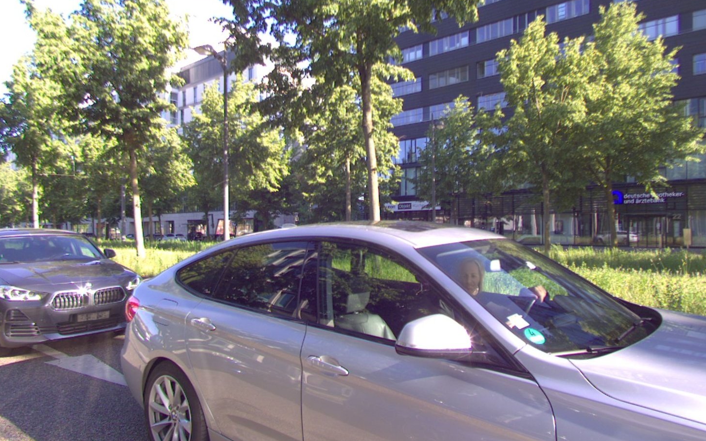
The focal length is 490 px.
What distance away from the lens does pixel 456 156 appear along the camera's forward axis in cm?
3214

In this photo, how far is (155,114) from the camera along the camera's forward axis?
1539 cm

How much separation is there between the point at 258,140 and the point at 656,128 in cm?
2339

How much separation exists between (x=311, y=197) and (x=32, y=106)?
19.7 metres

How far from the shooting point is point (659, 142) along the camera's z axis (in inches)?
974

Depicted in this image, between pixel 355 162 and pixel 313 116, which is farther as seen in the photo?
pixel 355 162

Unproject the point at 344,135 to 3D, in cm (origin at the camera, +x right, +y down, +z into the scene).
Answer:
(-46, -416, 2434)

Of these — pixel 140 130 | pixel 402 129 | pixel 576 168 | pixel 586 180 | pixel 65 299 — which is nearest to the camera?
pixel 65 299

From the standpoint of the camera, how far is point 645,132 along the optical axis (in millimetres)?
25558

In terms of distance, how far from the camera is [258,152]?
29873mm

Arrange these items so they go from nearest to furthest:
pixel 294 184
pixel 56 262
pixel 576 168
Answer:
pixel 56 262, pixel 576 168, pixel 294 184

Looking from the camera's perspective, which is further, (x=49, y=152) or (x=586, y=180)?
(x=586, y=180)

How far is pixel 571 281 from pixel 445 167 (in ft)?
101

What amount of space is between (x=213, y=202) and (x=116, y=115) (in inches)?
1427

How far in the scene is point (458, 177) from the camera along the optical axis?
114 ft

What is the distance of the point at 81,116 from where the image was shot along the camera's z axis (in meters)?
16.1

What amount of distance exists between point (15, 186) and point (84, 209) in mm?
15209

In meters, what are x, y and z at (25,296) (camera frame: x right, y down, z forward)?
(-3.76, 0.85, 5.41)

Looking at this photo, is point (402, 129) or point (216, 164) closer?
point (216, 164)

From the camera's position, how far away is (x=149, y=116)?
1509 centimetres

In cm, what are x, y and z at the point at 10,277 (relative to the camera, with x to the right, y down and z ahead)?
(-402, 65, 555)

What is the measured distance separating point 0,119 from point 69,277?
21.5 metres

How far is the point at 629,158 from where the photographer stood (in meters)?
26.1
